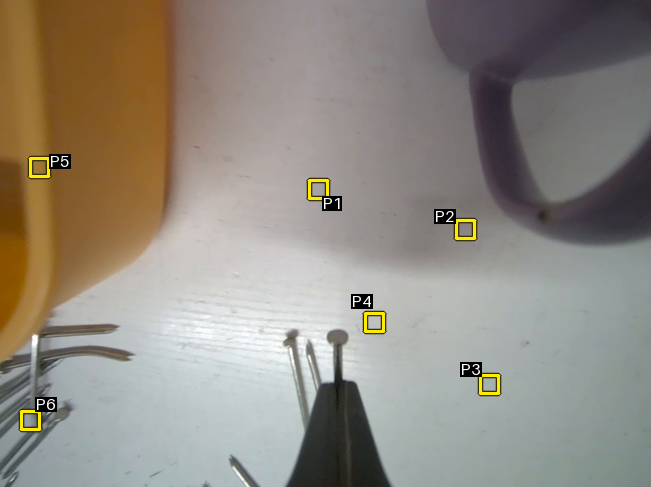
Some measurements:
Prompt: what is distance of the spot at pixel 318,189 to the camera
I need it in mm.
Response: 129 mm

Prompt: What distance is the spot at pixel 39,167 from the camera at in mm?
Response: 67 mm

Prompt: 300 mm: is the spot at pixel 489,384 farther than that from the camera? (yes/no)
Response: no

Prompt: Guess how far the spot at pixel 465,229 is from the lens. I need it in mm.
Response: 128 mm

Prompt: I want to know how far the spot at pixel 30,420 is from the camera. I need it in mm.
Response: 172 mm

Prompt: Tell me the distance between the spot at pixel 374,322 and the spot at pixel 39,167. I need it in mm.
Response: 132 mm

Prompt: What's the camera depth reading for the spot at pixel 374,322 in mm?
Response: 142 mm

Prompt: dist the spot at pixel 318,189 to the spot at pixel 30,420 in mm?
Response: 216 mm

